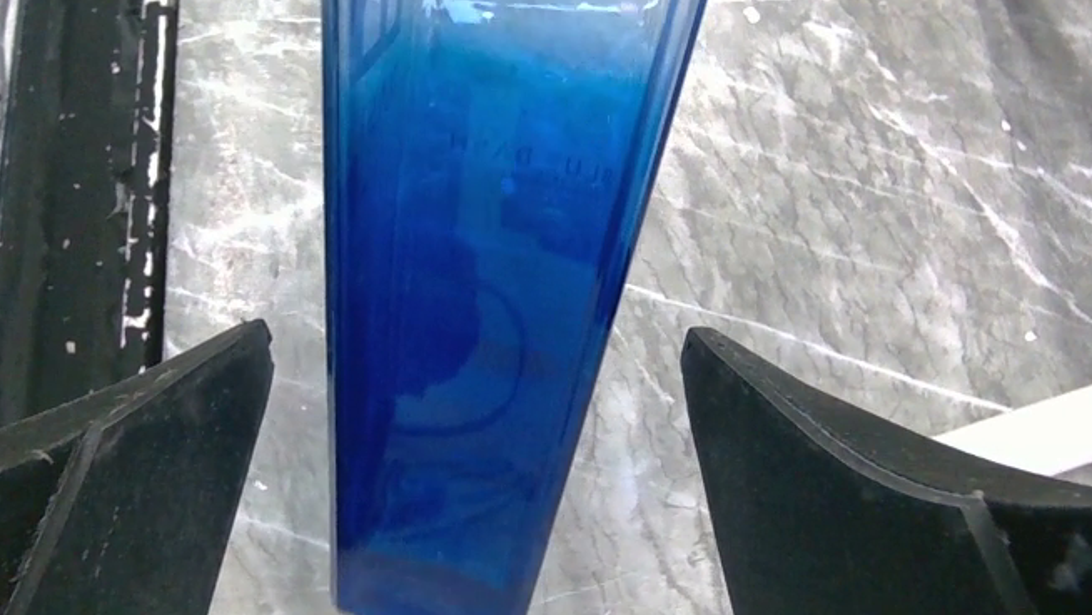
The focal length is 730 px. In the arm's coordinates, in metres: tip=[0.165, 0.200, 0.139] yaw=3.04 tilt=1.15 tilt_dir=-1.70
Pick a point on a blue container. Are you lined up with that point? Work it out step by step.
Blue container: at (505, 64)
Going straight down, the gripper lands at: (472, 344)
Error right in the picture ≈ 0.005 m
Error up in the picture ≈ 0.039 m
Picture right, in the arm's axes = (cos(yaw), sin(yaw)) = (cos(3.04), sin(3.04)) = (-0.995, 0.101)
Picture up, in the arm's axes = (-sin(yaw), cos(yaw)) = (-0.101, -0.995)
Move = error right * picture right + error up * picture up = 0.005 * (-0.995, 0.101) + 0.039 * (-0.101, -0.995) = (-0.009, -0.038) m
New position = tip + move = (0.165, 0.200) + (-0.009, -0.038) = (0.156, 0.162) m
Length of the move = sqrt((-0.009)^2 + (-0.038)^2) = 0.039 m
Lined up (within 0.02 m)? 0.039 >= 0.02, so no
